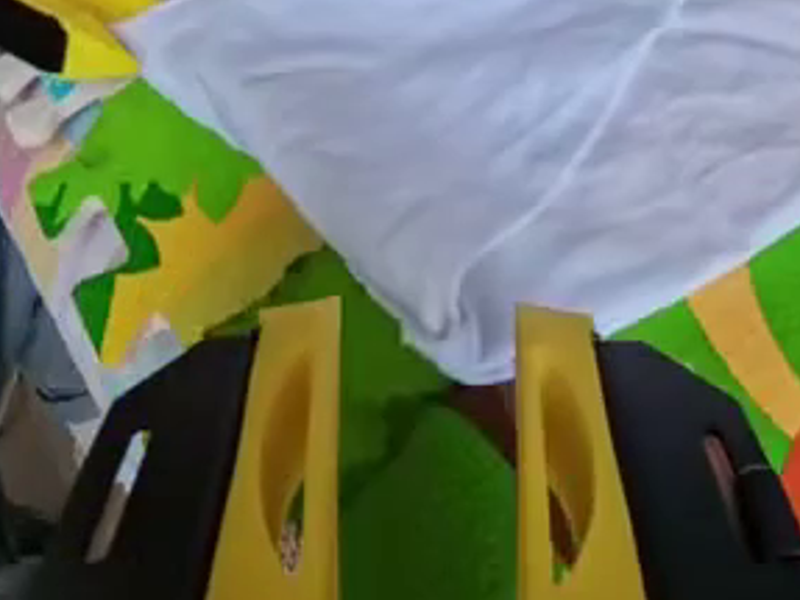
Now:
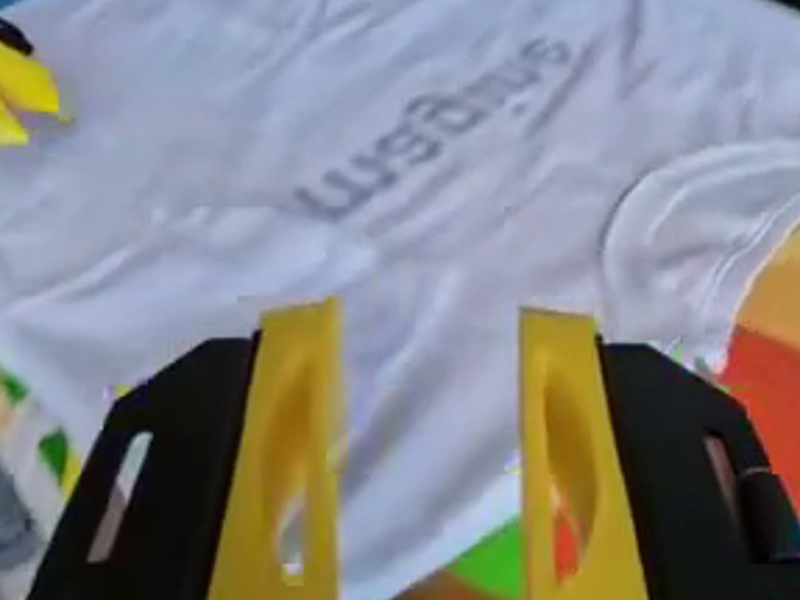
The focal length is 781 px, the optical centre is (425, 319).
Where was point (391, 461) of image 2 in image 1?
hidden
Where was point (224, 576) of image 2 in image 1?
on the gripper
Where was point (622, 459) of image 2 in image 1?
on the gripper
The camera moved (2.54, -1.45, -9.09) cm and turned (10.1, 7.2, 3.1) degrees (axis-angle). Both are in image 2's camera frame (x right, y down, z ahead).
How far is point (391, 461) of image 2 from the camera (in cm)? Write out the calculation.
In image 1: hidden, so can't triangulate
Depth by eye ≈ 28.7 cm
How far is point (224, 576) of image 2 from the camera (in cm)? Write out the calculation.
In image 1: it moves with the camera, so can't triangulate
Depth by eye ≈ 7.5 cm
